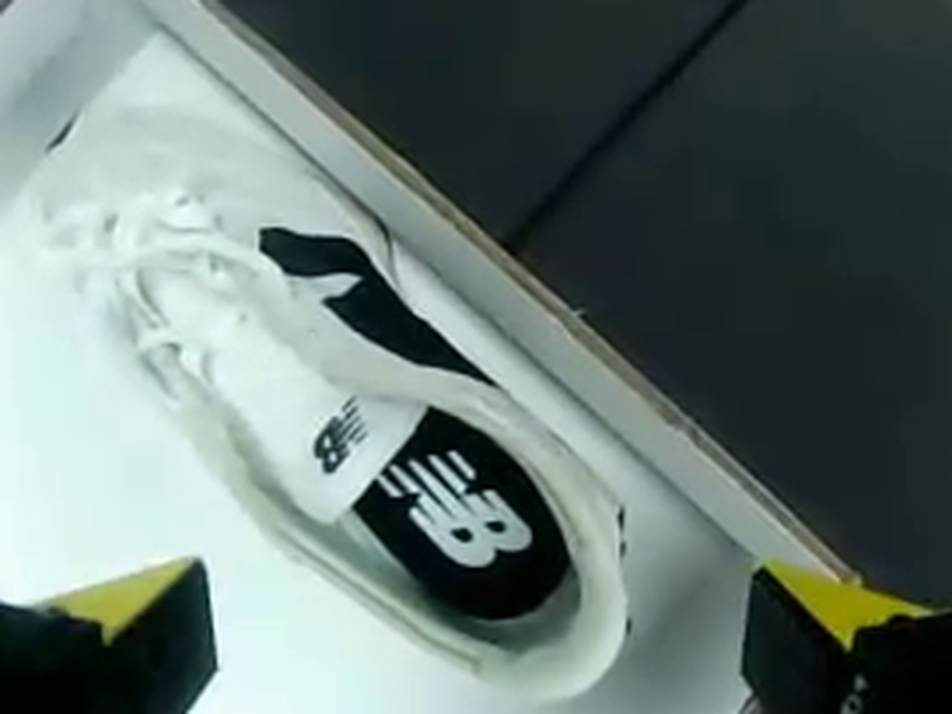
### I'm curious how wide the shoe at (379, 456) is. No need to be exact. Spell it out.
Eight centimetres

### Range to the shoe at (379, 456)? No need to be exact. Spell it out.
Twenty-two centimetres

